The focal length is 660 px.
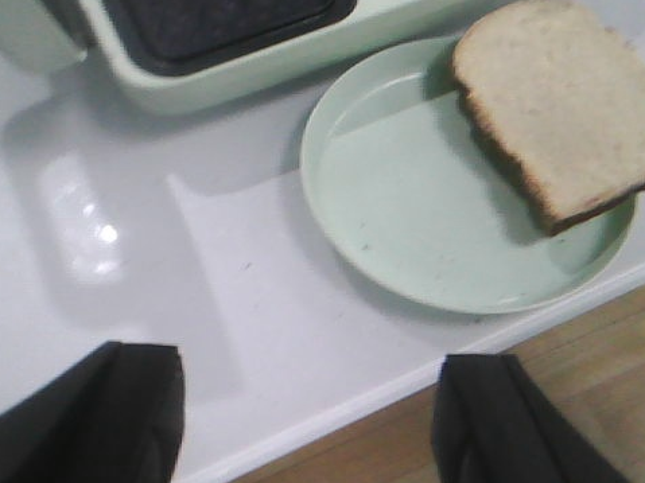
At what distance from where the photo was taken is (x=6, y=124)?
1.350 ft

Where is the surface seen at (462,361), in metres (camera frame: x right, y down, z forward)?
(0.023, 0.020, 0.109)

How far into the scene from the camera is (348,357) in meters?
0.342

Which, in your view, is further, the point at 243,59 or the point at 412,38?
the point at 412,38

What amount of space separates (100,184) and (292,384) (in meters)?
0.167

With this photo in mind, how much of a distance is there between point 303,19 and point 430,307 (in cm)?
17.4

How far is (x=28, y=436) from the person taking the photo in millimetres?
81

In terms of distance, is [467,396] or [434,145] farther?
[434,145]

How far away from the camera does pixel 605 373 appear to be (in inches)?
43.58

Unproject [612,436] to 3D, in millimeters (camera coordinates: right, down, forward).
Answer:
(459, 309, 1060)

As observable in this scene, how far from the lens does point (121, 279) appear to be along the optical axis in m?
0.364

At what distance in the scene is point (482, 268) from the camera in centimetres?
35.9

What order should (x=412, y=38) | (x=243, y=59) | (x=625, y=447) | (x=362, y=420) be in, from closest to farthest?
(x=362, y=420)
(x=243, y=59)
(x=412, y=38)
(x=625, y=447)

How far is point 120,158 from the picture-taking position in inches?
15.73

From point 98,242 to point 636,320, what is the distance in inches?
40.55

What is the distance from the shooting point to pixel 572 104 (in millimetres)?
371

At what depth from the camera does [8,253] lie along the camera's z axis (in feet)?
1.217

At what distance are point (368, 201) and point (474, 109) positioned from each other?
0.271ft

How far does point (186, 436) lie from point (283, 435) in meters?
0.048

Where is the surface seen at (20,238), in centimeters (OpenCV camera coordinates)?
(-17.1, -0.2, 37.5)

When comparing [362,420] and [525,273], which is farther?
[525,273]

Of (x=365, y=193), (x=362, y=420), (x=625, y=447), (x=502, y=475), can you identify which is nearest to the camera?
(x=502, y=475)

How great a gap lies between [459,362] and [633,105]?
313 millimetres
